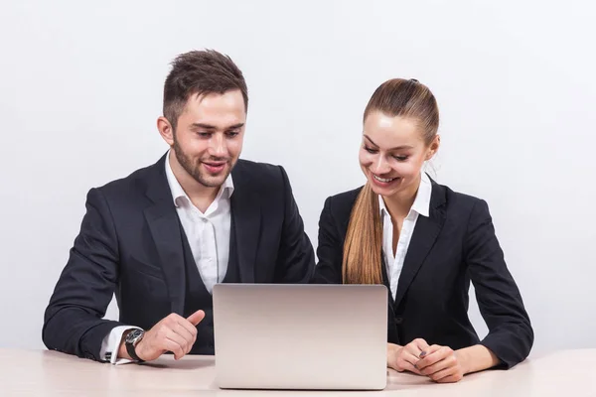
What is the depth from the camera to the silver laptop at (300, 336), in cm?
206.4
